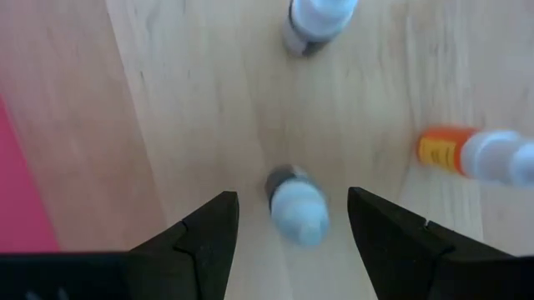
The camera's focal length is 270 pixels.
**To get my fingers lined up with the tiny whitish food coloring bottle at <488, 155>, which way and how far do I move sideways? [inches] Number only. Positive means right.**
2.3

